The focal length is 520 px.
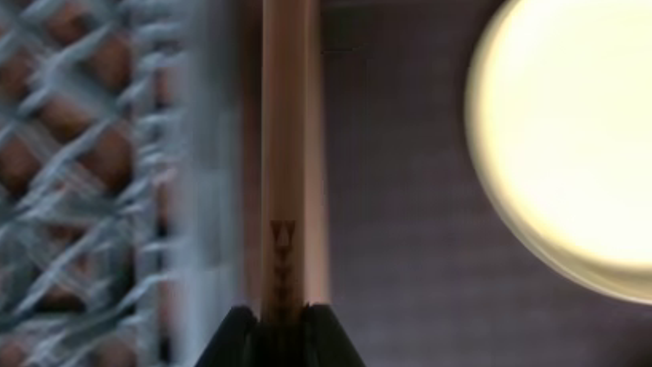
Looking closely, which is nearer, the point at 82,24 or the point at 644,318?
the point at 82,24

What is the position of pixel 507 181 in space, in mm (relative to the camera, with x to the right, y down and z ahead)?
(95, -2, 286)

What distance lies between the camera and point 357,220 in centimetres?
28.0

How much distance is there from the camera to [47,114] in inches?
10.35

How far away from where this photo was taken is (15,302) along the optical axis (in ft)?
0.829

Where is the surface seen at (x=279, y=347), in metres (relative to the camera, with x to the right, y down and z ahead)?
(-0.008, 0.027, 0.087)

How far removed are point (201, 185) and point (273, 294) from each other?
0.471 ft

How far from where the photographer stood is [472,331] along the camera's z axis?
28.1cm

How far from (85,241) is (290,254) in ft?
0.675

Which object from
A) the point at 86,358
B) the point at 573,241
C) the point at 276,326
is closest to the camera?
the point at 276,326

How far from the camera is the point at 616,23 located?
0.302m

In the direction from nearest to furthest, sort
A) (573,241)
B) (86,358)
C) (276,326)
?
(276,326), (86,358), (573,241)

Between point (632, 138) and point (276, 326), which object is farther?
point (632, 138)

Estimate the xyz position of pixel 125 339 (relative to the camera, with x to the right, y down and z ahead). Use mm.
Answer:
(-101, 78, 257)

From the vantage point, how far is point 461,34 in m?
0.295

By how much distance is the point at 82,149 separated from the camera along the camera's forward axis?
0.850 ft

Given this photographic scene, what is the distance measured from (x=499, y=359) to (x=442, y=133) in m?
0.120

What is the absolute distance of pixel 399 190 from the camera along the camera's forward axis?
284 millimetres

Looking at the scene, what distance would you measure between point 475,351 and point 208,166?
0.548 feet

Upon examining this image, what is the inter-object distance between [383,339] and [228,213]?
0.104m

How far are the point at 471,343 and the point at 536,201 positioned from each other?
0.082 metres

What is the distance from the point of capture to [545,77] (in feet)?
0.968

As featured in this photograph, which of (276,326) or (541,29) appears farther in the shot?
(541,29)
